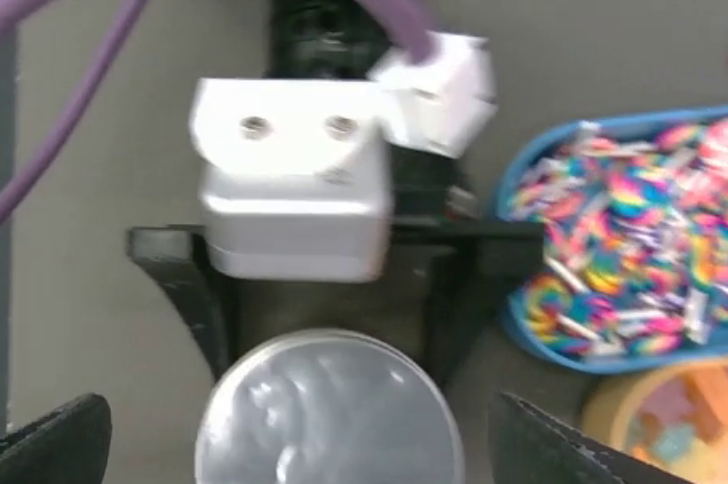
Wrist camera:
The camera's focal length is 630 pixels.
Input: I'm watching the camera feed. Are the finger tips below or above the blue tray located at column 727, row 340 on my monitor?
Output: below
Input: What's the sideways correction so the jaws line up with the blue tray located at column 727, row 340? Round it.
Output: 18 cm right
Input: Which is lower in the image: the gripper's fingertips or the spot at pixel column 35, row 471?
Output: the spot at pixel column 35, row 471
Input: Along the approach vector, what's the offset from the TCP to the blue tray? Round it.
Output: 9 cm
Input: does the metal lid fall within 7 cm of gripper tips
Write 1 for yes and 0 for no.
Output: 1
